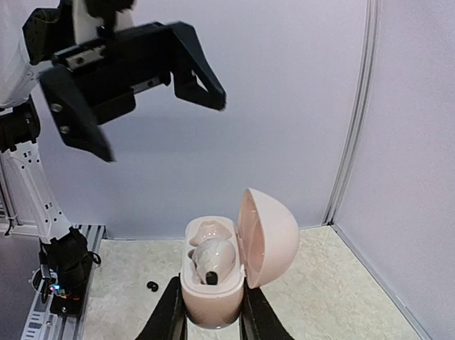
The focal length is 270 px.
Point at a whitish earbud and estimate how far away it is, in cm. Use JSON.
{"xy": [213, 257], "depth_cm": 8.0}
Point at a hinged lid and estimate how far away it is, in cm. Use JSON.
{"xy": [268, 226], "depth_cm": 7.9}
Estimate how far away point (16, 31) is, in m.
0.48
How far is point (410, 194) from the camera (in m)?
0.52
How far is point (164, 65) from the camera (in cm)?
23.3
